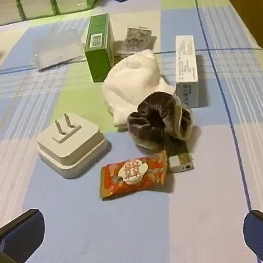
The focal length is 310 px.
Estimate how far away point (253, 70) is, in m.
0.43
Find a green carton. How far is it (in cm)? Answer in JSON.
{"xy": [99, 48], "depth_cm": 40.6}
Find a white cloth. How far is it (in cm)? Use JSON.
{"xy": [134, 80], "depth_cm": 36.5}
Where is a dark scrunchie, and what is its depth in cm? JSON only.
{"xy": [159, 124], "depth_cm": 32.6}
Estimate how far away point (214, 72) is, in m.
0.43
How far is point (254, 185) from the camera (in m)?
0.29
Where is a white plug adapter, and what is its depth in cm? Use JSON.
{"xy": [73, 144], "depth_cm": 31.5}
